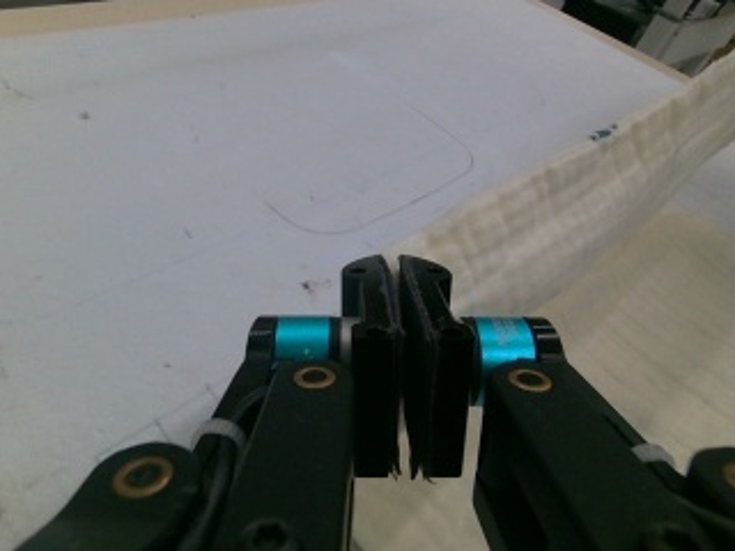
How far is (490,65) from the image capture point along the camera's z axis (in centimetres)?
42.4

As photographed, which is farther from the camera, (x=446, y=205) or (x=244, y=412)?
(x=446, y=205)

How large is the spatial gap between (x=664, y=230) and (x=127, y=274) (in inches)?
11.93

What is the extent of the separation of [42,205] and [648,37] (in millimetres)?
2185

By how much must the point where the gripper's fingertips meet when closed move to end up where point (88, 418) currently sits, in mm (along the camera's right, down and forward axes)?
(-92, 38, 39)

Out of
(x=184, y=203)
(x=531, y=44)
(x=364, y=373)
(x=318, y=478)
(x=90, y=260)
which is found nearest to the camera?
(x=318, y=478)

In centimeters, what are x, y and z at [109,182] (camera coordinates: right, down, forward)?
(-11.9, -4.3, 22.4)

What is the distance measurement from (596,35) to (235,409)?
622 millimetres

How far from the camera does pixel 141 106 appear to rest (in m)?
0.269

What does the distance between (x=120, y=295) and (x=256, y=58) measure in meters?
0.217

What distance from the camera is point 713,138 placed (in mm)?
252

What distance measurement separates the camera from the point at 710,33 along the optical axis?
78.63 inches

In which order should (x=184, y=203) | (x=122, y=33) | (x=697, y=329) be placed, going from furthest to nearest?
(x=122, y=33)
(x=697, y=329)
(x=184, y=203)

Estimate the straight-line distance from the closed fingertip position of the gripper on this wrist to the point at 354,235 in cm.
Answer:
13.0

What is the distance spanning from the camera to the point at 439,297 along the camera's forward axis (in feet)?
0.301

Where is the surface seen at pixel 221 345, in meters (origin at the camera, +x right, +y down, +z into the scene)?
(-0.054, 0.026, 0.182)

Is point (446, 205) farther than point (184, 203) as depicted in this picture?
Yes

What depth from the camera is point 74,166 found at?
0.225 metres

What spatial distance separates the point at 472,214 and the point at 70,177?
0.179 meters

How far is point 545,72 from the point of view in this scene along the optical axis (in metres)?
0.446

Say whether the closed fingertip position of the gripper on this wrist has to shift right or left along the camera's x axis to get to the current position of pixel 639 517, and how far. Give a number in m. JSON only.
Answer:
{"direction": "right", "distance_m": 0.023}

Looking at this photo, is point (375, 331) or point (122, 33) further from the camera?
point (122, 33)

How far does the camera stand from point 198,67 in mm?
311

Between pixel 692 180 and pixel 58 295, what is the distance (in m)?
0.407

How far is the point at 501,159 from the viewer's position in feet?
1.062

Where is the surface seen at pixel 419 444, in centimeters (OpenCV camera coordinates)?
(0.9, 2.9, 8.5)

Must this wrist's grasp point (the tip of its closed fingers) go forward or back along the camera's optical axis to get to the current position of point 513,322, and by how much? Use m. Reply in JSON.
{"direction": "back", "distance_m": 0.029}
